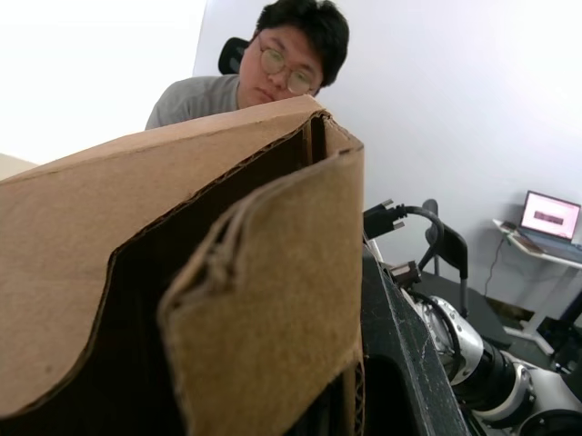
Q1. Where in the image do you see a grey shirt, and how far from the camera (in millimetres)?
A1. x=205, y=95, 858 mm

